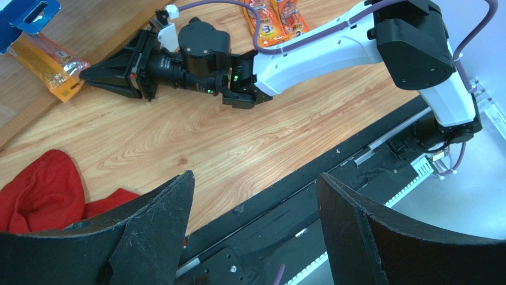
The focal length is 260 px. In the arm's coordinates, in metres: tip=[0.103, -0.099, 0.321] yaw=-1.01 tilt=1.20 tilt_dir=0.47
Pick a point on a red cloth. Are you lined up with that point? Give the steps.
Red cloth: pixel (42, 205)
Going straight down, the gripper lands at: (211, 211)
Offset right in the image ≈ -0.242 m
Offset up in the image ≈ 0.000 m
Image right, in the arm's axes = (cos(yaw), sin(yaw)) = (cos(-1.01), sin(-1.01)) = (0.532, -0.847)
Image up, in the arm's axes = (-sin(yaw), cos(yaw)) = (0.847, 0.532)
Move = offset right × image right + offset up × image up = -0.242 × (0.532, -0.847) + 0.000 × (0.847, 0.532) = (-0.129, 0.205) m
Goal = tip + move = (0.103, -0.099) + (-0.129, 0.205) = (-0.026, 0.106) m
Distance to move = √((-0.129)² + 0.205²) = 0.242 m
Lined up (within 0.02 m)? 0.242 ≥ 0.02, so no
